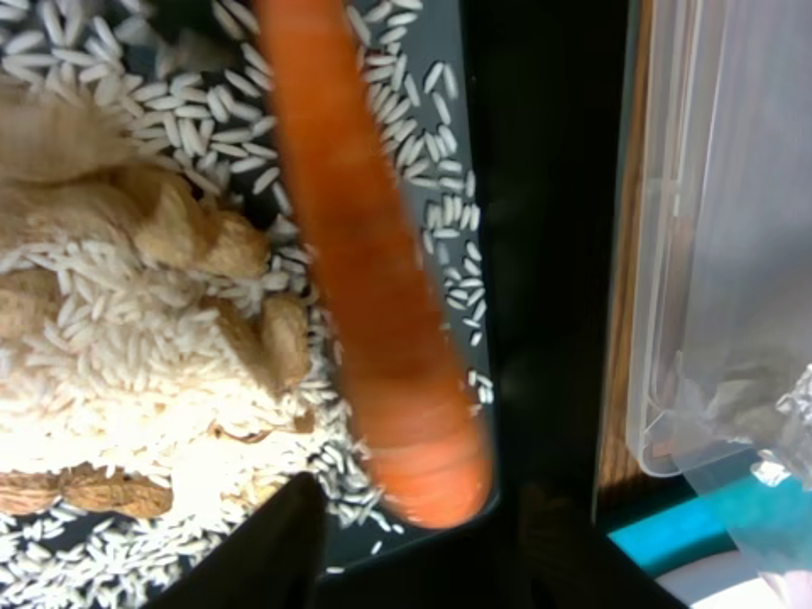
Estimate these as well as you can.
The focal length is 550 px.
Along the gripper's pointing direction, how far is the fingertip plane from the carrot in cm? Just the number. 4
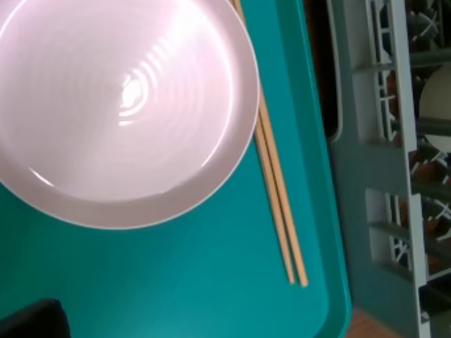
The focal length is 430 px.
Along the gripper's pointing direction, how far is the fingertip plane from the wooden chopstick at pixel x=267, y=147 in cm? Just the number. 24
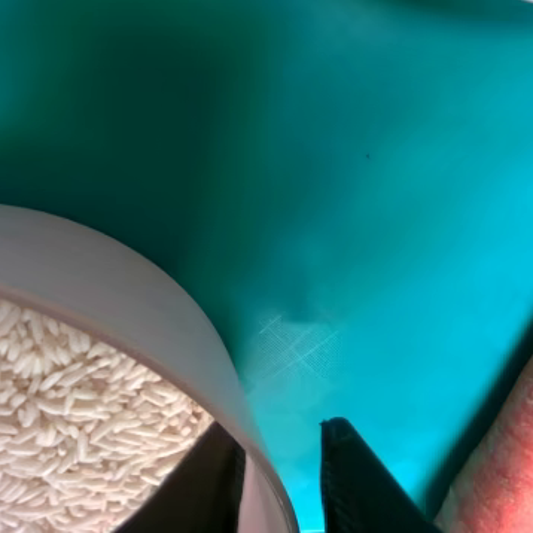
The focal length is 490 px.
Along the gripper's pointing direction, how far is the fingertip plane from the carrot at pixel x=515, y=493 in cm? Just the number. 1
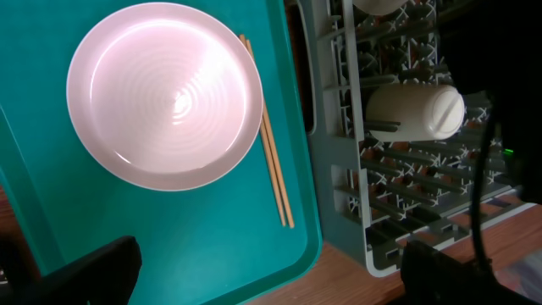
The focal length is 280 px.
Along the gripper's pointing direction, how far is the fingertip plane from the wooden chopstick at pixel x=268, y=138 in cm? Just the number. 24
